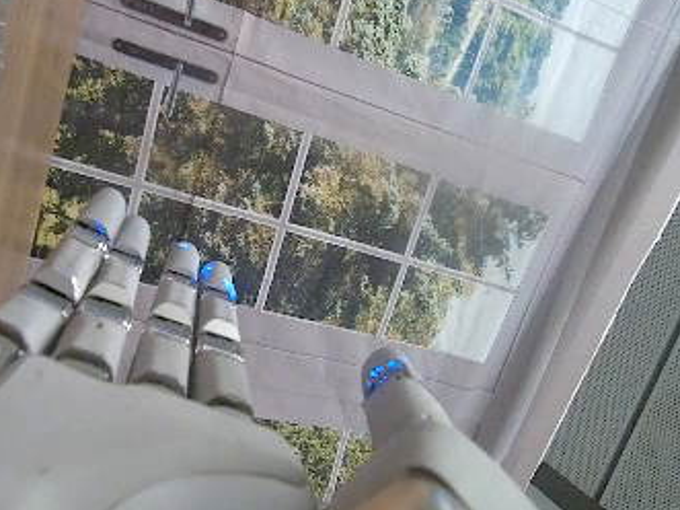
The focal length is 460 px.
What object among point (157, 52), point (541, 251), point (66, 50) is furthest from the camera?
point (541, 251)

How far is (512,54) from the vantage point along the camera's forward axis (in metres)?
0.70

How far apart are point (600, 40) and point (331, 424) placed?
0.63 m

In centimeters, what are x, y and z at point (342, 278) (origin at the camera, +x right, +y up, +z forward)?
(-0.3, -3.2, 68.3)

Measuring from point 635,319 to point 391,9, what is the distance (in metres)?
1.22

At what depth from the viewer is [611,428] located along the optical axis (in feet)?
4.85

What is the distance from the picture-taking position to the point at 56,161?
49.5 cm

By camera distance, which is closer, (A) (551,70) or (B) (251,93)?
(B) (251,93)

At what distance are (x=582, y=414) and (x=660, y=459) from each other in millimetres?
195

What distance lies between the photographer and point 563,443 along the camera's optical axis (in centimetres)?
155.9

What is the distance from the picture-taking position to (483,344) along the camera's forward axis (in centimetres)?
80.7

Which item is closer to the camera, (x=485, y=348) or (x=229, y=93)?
(x=229, y=93)

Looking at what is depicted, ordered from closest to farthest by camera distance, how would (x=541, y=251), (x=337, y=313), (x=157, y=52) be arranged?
(x=157, y=52) < (x=337, y=313) < (x=541, y=251)

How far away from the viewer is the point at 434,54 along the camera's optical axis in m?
0.66

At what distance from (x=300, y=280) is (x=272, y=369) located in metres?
0.13

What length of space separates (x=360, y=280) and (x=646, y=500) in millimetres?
1160

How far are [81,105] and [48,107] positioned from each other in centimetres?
8.9

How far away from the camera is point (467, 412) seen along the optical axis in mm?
832

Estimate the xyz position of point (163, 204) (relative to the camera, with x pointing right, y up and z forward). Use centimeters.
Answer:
(-22.7, 6.0, 55.7)

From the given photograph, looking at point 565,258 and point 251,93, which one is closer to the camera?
point 251,93

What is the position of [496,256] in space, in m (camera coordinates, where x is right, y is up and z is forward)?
(0.224, -0.004, 0.772)

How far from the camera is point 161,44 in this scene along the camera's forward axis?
1.705 feet

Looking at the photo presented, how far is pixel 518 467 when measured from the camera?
34.31 inches
